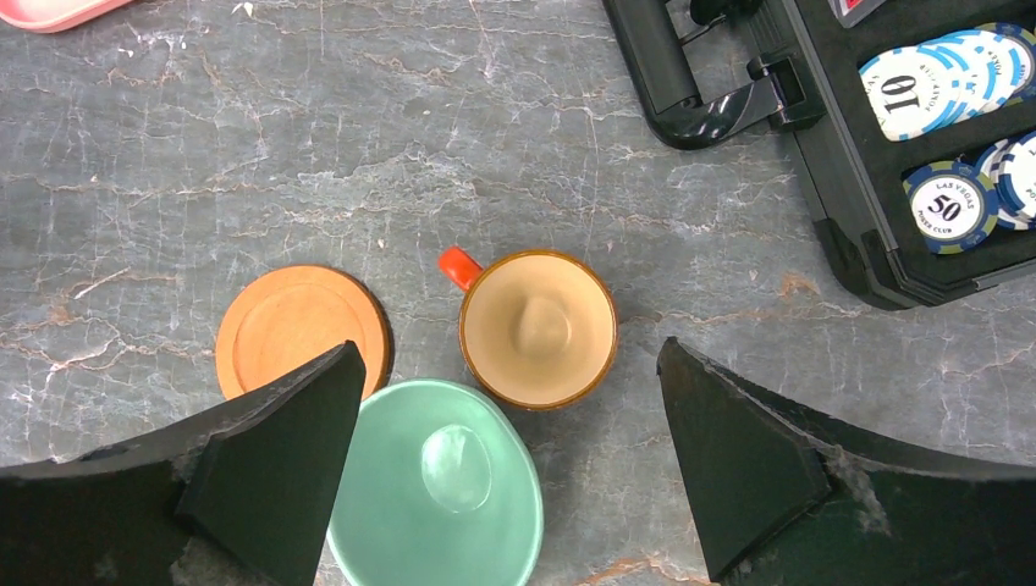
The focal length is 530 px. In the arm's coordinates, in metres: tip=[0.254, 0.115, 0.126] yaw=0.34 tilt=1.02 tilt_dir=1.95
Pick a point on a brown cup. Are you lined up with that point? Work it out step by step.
Brown cup: pixel (538, 308)
Going straight down, the gripper lands at: (521, 357)
Error right in the image ~ 0.007 m
Error up in the image ~ 0.020 m
Image right, in the arm's axes = (cos(yaw), sin(yaw)) = (cos(0.34), sin(0.34)) = (0.943, 0.333)
Image up, in the arm's axes = (-sin(yaw), cos(yaw)) = (-0.333, 0.943)
Move = error right * image right + error up * image up = 0.007 * (0.943, 0.333) + 0.020 * (-0.333, 0.943) = (0.000, 0.021) m
Target = tip + move = (0.254, 0.115) + (0.000, 0.021) = (0.254, 0.136) m
Length of the move = sqrt(0.000**2 + 0.021**2) = 0.021 m
Lined up (within 0.02 m)? 0.021 >= 0.02, so no
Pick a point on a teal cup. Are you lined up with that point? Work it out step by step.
Teal cup: pixel (436, 515)
Going straight down, the gripper lands at: (521, 357)
Error right in the image ~ -0.044 m
Error up in the image ~ -0.077 m
Image right, in the arm's axes = (cos(yaw), sin(yaw)) = (cos(0.34), sin(0.34)) = (0.943, 0.333)
Image up, in the arm's axes = (-sin(yaw), cos(yaw)) = (-0.333, 0.943)
Move = error right * image right + error up * image up = -0.044 * (0.943, 0.333) + (-0.077) * (-0.333, 0.943) = (-0.016, -0.087) m
Target = tip + move = (0.254, 0.115) + (-0.016, -0.087) = (0.238, 0.028) m
Length of the move = sqrt((-0.016)**2 + (-0.087)**2) = 0.088 m
Lined up (within 0.02 m)? 0.088 >= 0.02, so no
